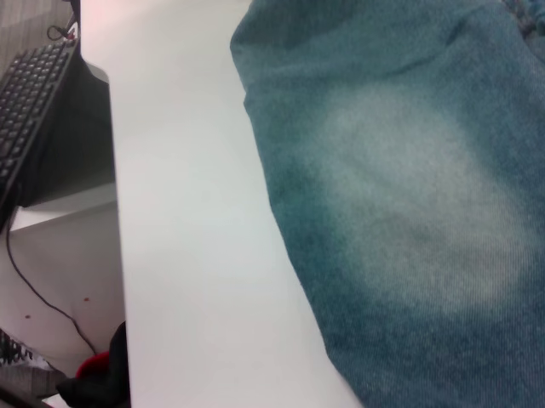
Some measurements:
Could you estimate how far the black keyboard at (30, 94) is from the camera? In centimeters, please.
Looks like 56.8 centimeters.
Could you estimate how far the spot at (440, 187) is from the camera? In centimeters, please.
Looks like 27.4 centimeters.
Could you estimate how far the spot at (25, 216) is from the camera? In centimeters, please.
Looks like 52.0 centimeters.
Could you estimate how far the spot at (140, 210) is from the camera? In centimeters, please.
Looks like 32.9 centimeters.
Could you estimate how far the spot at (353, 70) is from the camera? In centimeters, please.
Looks like 36.6 centimeters.
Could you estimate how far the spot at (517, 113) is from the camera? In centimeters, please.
Looks like 29.1 centimeters.
